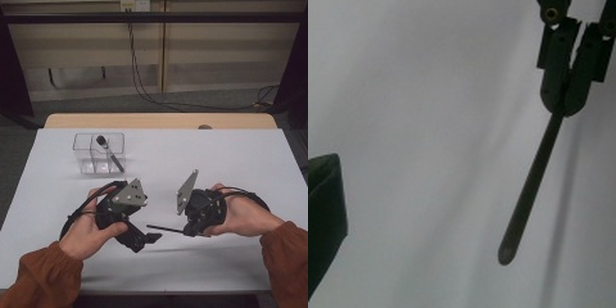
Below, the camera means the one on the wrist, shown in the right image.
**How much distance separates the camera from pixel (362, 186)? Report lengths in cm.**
23 cm

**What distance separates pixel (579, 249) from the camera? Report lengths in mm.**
198 mm

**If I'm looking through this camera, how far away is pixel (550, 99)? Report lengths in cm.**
18 cm

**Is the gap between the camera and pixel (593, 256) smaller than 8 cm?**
no

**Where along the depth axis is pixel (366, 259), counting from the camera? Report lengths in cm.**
20 cm

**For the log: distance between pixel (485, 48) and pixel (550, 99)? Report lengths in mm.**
117 mm

